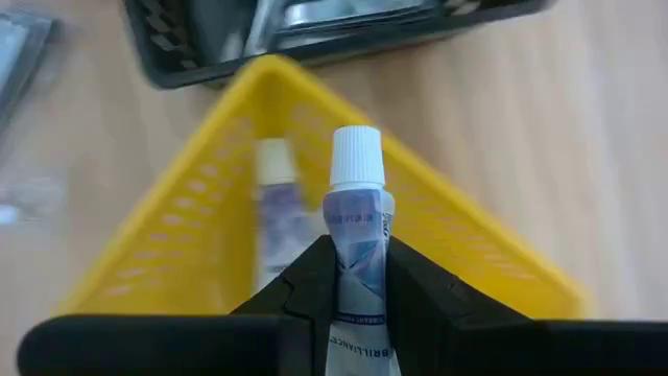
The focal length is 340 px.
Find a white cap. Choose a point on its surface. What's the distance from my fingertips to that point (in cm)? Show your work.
Where the fingertips would meet: at (363, 247), depth ≈ 10.9 cm
White cap: at (358, 146), depth ≈ 9.8 cm
Forward = object depth − fingertip depth = 9.8 − 10.9 = -1.1 cm
Right of the fingertips ≈ -0.3 cm
Down from the fingertips ≈ -3.1 cm
Total distance = √(forward² + right² + down²) = √((-1.1)² + (-0.3)² + (-3.1)²) = 3.3 cm
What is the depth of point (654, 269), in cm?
21.1
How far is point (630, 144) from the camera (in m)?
0.211
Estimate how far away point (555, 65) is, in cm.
20.1
